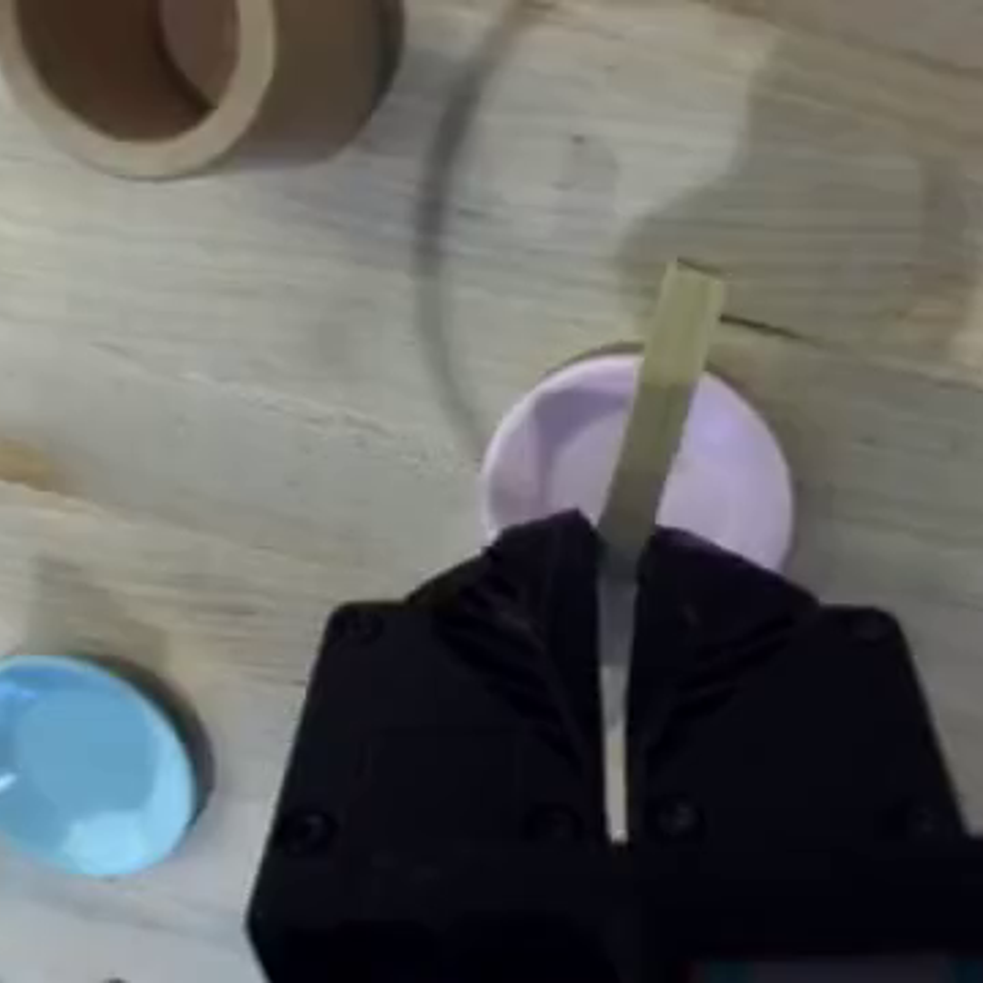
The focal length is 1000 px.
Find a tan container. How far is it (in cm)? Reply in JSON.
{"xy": [173, 86], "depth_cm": 23.0}
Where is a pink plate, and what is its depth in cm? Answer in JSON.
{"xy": [563, 427], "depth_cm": 25.2}
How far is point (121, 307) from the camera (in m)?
0.26
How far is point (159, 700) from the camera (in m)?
0.31
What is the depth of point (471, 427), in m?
0.26
